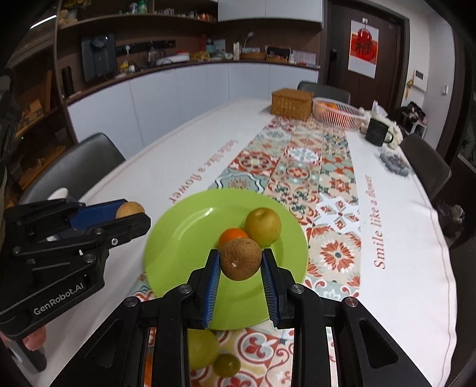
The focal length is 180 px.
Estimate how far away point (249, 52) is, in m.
1.392
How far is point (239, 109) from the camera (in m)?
0.743
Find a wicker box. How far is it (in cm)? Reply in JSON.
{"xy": [290, 102], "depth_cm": 62.3}
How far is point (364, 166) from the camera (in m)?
0.421
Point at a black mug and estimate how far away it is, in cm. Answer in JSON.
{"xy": [377, 131], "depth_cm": 51.0}
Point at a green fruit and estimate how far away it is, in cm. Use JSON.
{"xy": [204, 346], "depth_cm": 12.6}
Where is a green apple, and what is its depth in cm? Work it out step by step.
Position in the image: (263, 222)
Opposite edges: (249, 213), (278, 237)
Apparent span = sqrt((278 - 249)^2 + (237 - 213)^2) = 38 px
True span: about 4.8 cm
Depth = focal length * true span / apparent span = 180 * 4.8 / 38 = 22.7 cm
